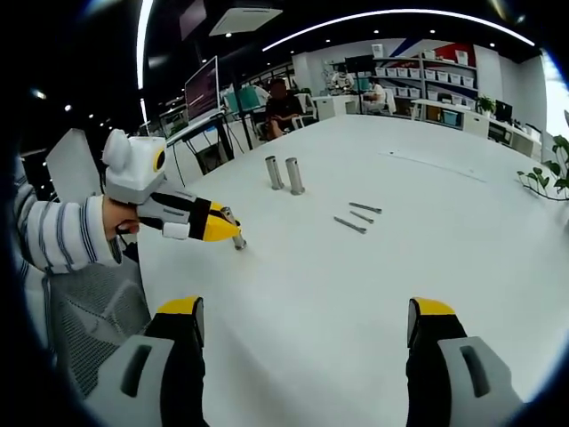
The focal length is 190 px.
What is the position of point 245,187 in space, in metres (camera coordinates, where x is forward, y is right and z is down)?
(0.411, -0.115, -0.068)

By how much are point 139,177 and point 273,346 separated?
0.684 ft

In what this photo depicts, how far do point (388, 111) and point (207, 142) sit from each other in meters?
3.745

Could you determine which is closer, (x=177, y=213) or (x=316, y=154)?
(x=177, y=213)

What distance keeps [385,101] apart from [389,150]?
406.3cm

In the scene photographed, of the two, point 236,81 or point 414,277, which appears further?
point 236,81

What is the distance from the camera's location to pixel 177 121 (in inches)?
158.63

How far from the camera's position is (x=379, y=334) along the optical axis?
0.130 m

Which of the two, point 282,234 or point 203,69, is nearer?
point 282,234

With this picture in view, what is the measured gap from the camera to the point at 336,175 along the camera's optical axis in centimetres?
36.8

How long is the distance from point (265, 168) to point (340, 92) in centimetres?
438.8

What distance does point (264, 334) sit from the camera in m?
0.151

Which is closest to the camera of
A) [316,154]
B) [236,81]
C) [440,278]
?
[440,278]

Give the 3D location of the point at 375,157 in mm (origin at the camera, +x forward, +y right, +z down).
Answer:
(416, 193, -148)

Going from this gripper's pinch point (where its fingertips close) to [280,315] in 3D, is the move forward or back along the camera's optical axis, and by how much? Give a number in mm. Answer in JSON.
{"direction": "forward", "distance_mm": 41}

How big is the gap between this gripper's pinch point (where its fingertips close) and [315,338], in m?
0.050

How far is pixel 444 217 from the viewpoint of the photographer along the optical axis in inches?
8.51

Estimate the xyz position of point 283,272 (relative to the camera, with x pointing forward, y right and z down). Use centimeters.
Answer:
(20.8, -1.6, 6.3)

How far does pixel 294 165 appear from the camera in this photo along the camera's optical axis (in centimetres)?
30.7

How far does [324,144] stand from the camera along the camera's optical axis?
0.548m

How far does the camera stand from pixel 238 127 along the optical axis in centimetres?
184.0

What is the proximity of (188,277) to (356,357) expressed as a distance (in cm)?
23.1

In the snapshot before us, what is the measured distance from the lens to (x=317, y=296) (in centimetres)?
17.6

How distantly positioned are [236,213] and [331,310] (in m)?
0.242

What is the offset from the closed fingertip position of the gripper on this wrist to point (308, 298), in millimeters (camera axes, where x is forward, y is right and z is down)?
(51, 8, 19)

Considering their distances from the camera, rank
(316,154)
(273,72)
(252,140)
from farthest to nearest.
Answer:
(273,72) > (252,140) > (316,154)

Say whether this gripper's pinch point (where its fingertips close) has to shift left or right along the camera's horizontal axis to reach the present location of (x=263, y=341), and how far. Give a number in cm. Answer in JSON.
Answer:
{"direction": "left", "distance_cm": 3.5}
